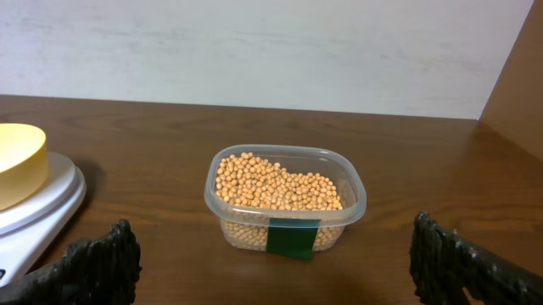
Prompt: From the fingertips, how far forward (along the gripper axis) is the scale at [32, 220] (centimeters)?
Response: 14.2 centimeters.

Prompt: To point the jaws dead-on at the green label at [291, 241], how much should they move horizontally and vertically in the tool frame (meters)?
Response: Right by 0.021 meters / down by 0.123 meters.

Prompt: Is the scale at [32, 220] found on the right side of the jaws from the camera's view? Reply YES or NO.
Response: NO.

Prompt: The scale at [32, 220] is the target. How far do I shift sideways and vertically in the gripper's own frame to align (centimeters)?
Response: Left by 23.3 centimeters / down by 10.3 centimeters.

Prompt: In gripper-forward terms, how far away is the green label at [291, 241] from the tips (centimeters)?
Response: 13.9 centimeters.

